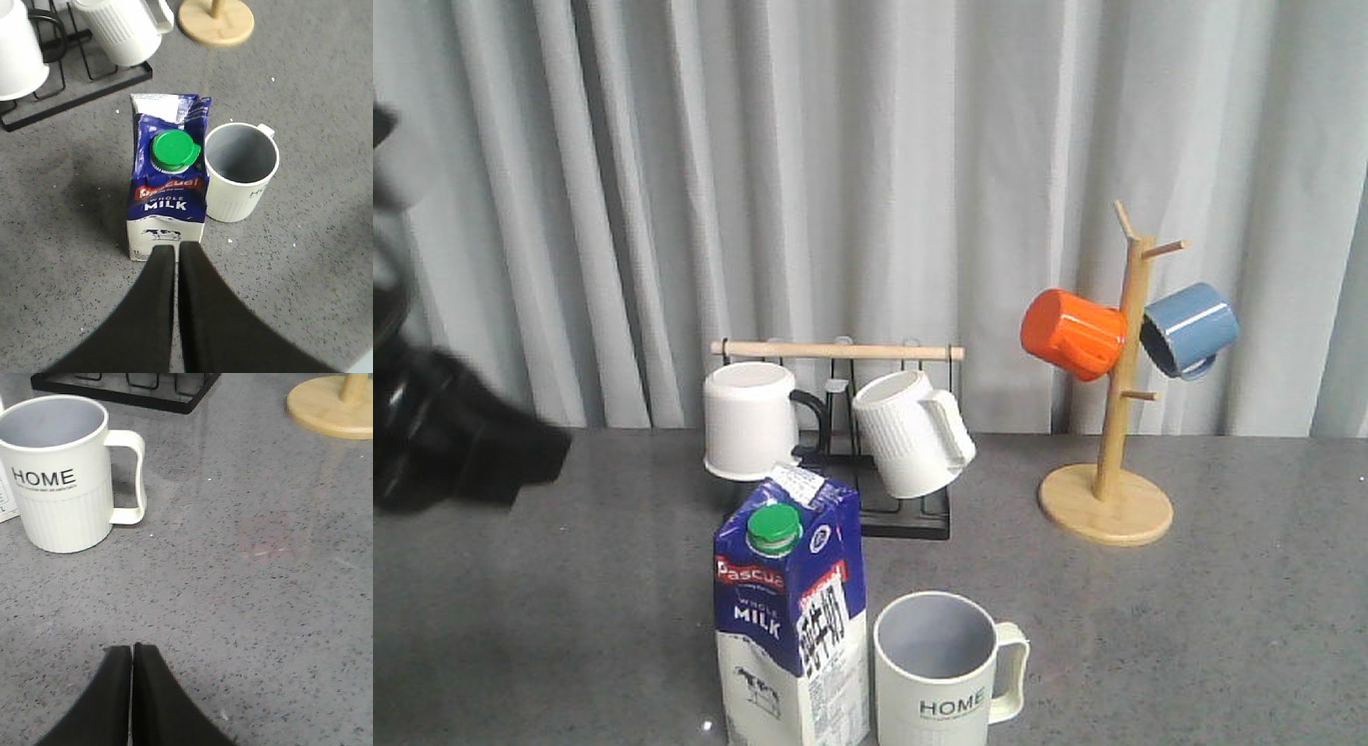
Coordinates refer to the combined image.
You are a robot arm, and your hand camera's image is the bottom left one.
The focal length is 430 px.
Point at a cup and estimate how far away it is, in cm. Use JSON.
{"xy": [58, 472], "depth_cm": 29.6}
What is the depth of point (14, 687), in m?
0.27
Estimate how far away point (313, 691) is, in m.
0.26
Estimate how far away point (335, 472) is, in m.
0.41
